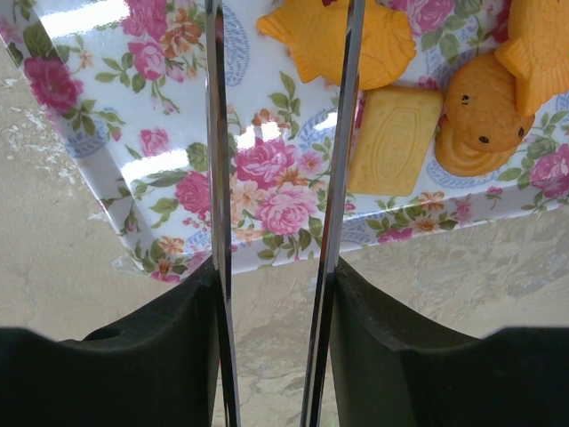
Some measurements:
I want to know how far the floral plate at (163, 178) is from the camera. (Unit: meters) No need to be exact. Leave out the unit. 0.20
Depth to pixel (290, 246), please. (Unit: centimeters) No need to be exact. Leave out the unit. 22
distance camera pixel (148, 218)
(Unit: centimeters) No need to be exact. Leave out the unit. 22
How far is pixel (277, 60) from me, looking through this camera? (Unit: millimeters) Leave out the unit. 172
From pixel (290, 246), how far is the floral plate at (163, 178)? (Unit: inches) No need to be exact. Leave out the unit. 3
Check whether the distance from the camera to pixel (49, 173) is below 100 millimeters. No.
